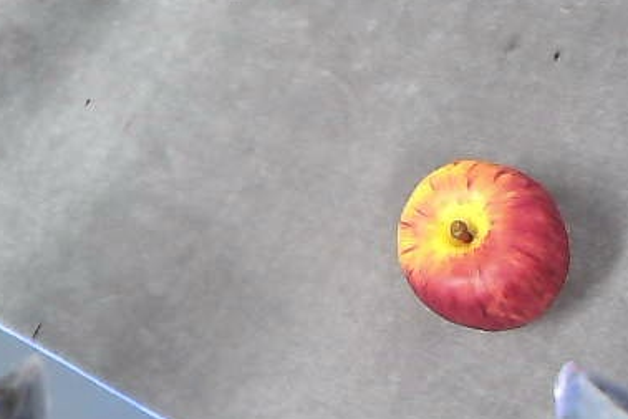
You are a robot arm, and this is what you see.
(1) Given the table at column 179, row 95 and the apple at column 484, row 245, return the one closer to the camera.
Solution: the apple
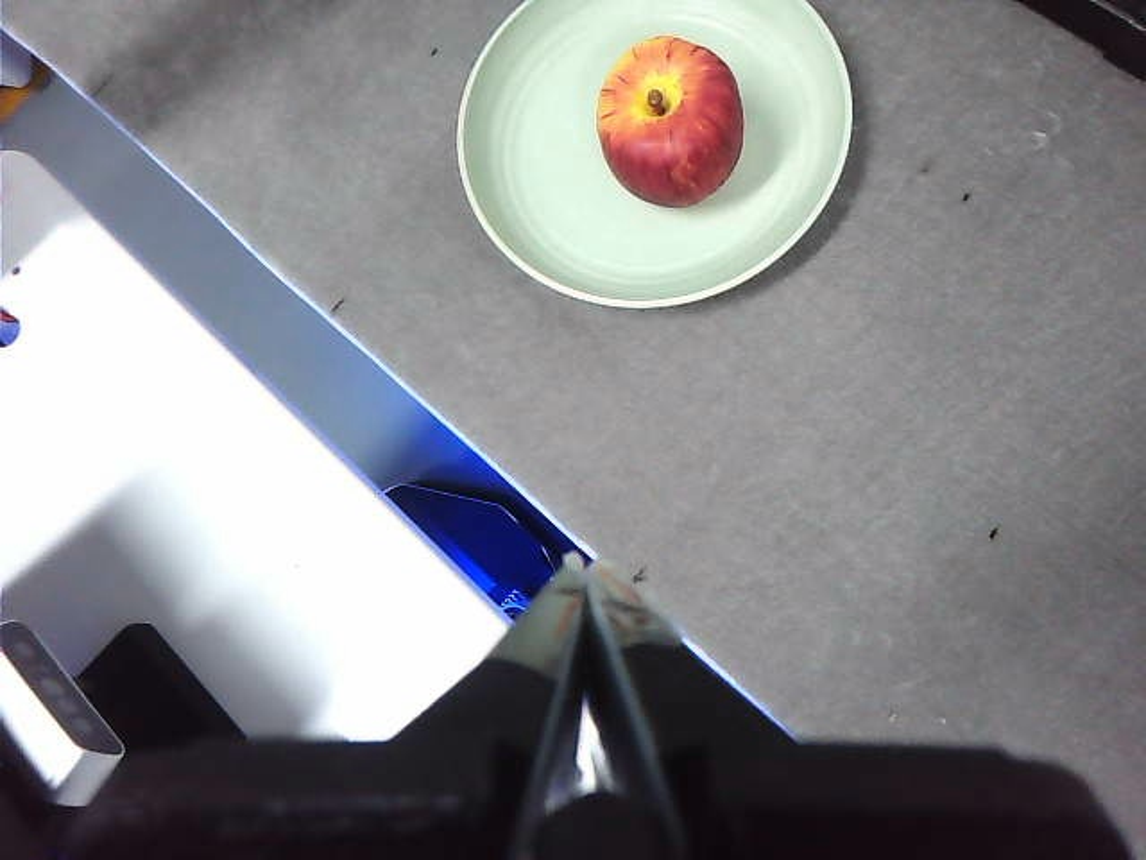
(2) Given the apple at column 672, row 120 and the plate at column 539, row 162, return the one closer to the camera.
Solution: the apple
